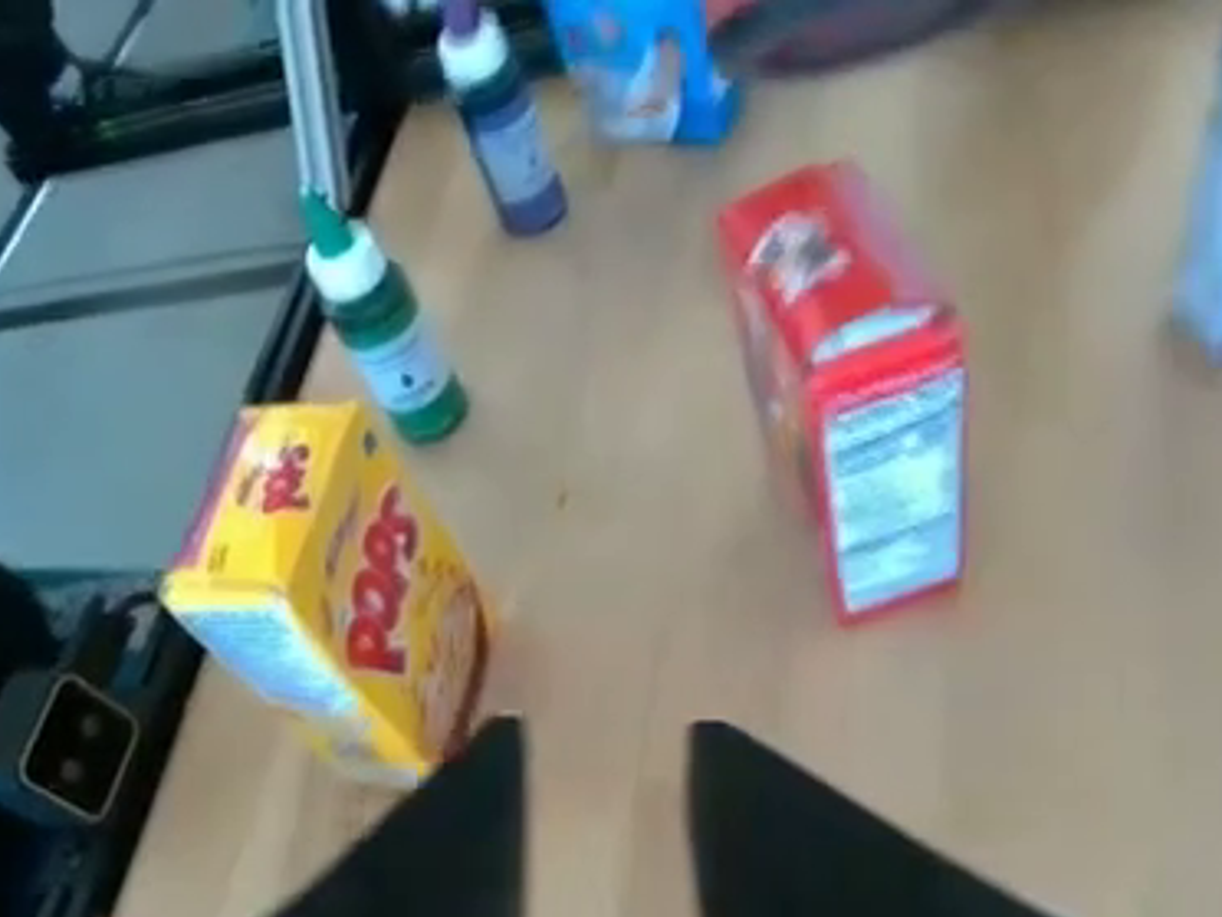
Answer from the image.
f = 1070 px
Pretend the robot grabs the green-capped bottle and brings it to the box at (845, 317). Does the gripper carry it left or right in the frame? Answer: Right.
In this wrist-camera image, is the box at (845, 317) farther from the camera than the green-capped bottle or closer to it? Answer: Closer.
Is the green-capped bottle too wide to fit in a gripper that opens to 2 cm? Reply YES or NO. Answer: YES.
